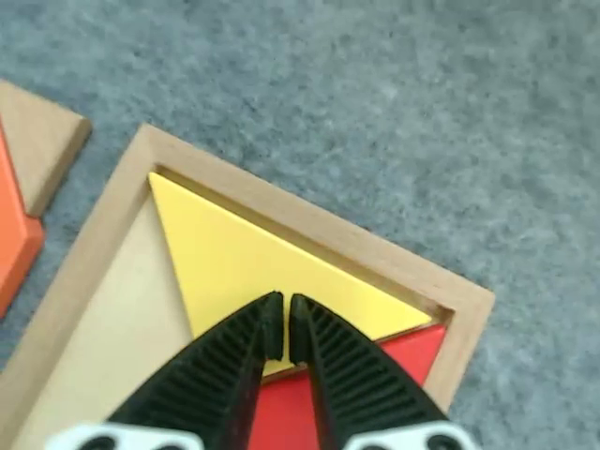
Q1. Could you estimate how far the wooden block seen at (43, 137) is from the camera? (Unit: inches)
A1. 5.2

